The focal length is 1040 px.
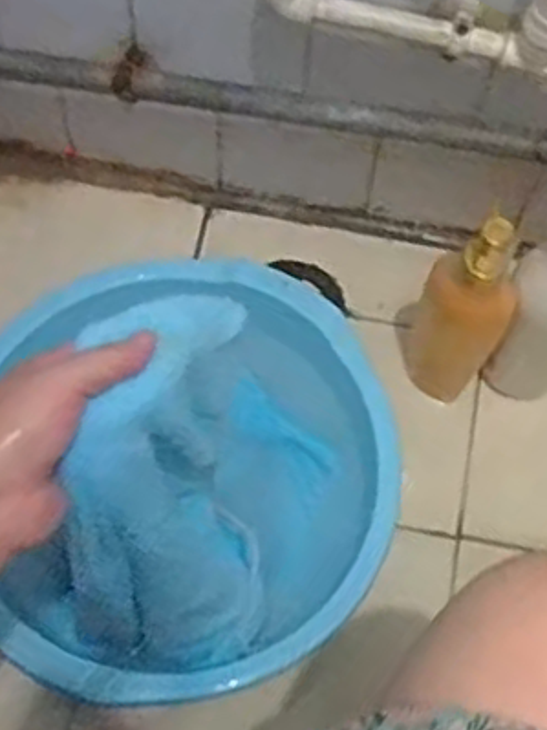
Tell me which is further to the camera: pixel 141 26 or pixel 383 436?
pixel 141 26

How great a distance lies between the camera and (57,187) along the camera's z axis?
1.074m

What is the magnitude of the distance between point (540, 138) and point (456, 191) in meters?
0.177

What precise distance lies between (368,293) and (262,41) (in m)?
0.301

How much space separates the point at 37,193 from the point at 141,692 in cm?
54.9

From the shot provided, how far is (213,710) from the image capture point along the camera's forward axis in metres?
0.889

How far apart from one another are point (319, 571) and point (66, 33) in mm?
510

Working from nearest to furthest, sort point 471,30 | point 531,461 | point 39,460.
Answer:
point 39,460 < point 471,30 < point 531,461

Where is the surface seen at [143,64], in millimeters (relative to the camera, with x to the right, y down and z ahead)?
(-112, -258, 905)

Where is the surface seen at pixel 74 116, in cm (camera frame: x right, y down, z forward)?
(-19.6, -24.4, 103.2)

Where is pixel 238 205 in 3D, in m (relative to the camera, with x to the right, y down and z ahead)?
(-0.036, -0.165, 1.085)

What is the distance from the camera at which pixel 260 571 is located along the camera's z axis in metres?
0.789

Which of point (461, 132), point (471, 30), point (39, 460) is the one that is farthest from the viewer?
point (461, 132)

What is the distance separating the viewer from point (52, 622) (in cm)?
72.7

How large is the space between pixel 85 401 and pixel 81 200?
2.076 feet

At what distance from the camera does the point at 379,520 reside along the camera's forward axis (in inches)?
31.06

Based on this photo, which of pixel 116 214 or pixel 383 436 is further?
pixel 116 214

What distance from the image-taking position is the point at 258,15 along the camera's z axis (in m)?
0.837

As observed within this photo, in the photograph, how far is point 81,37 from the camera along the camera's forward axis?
2.994 feet

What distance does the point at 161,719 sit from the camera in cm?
88.8

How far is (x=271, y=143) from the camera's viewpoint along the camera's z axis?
104.8 centimetres

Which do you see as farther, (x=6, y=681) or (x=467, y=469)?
(x=467, y=469)

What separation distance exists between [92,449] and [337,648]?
473 mm
